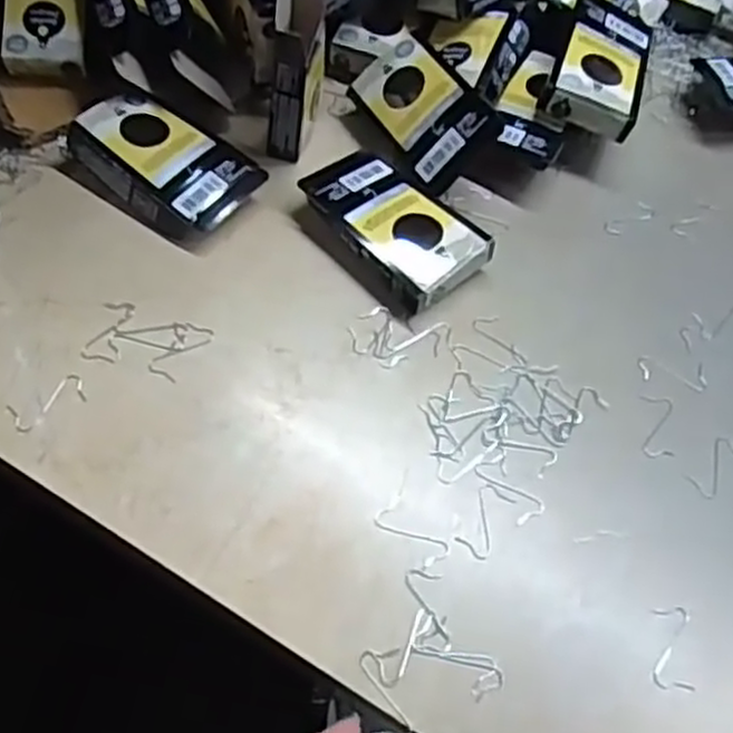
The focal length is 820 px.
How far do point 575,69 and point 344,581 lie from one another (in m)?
0.317

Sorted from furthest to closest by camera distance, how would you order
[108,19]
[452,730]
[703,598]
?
[108,19] > [703,598] > [452,730]

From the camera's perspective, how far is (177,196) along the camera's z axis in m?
0.432

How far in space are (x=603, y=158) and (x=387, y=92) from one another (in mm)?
139

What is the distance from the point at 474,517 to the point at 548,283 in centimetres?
14.6

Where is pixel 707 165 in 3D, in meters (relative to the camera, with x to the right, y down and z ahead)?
(0.212, -0.125, 0.513)

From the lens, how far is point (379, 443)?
390mm

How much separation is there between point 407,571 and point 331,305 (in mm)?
144

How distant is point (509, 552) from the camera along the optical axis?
1.208 feet

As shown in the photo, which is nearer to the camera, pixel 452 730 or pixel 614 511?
pixel 452 730

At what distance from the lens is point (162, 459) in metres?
0.374

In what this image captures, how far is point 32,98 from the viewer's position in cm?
47.1

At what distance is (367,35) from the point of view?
505 mm

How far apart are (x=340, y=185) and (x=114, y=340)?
147 mm

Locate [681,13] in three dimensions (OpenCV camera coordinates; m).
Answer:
(0.220, -0.246, 0.576)

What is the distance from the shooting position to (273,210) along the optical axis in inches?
17.93

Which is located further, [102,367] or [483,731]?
[102,367]

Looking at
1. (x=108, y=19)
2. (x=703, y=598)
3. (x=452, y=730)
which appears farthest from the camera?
(x=108, y=19)

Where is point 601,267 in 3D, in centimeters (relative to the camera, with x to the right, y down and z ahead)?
(13.2, -5.6, 46.3)

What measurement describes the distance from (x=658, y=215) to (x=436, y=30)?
17.7 centimetres

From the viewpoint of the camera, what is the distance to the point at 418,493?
0.379m

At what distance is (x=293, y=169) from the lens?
472mm

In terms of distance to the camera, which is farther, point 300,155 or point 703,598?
point 300,155
